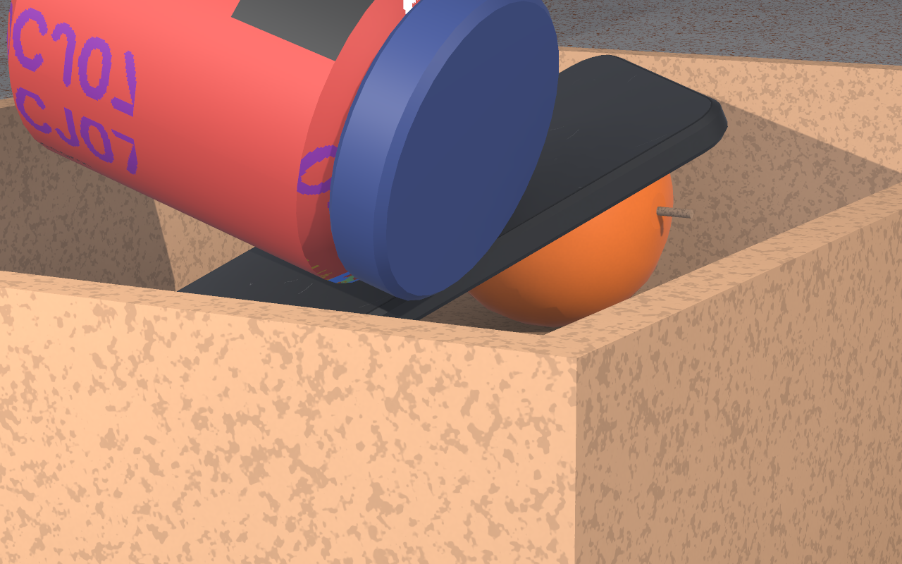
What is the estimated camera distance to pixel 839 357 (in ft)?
1.462

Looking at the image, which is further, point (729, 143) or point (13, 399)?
point (729, 143)

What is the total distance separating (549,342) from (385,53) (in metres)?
0.171

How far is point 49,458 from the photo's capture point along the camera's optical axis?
39.8 cm

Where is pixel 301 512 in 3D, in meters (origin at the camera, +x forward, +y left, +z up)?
(0.375, 0.023, -0.035)

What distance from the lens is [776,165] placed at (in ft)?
2.373

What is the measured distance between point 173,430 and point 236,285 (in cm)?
23.1

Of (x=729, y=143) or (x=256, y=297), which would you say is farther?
(x=729, y=143)

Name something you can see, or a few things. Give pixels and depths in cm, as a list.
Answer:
- jar (304, 120): 51.6 cm

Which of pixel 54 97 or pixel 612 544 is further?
pixel 54 97

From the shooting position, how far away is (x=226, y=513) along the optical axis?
38.2 centimetres

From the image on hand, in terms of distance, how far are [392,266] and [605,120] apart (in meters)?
0.101

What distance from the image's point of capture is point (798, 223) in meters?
0.723

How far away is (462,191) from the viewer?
546 mm

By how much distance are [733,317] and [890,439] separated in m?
0.092

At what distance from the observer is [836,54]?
1.437 metres

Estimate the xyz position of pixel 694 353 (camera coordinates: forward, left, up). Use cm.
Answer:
(38.5, -3.8, -1.1)

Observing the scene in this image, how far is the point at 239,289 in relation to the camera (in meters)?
0.612
